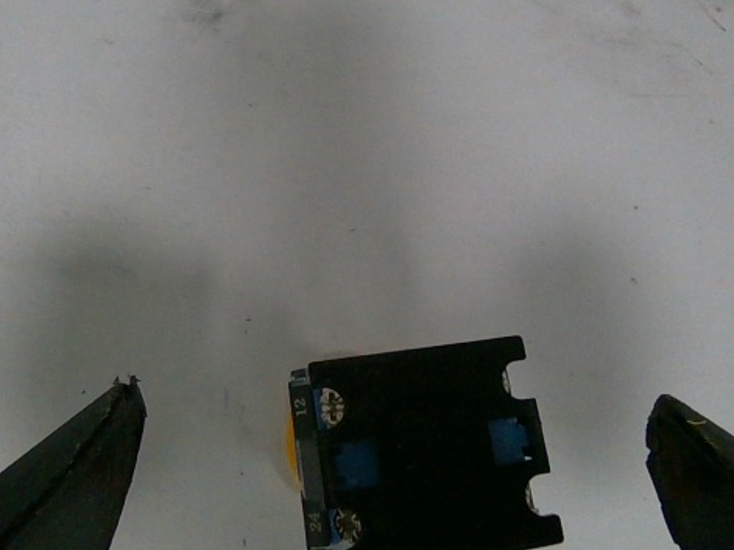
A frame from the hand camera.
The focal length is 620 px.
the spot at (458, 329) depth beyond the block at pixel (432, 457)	8.2 centimeters.
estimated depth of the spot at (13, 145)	16.4 centimeters.
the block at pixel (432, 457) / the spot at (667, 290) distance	12.4 centimeters.
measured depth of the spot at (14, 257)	15.7 centimeters.
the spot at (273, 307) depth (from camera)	16.4 centimeters.
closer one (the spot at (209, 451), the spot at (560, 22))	The spot at (209, 451).
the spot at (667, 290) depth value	18.3 centimeters.
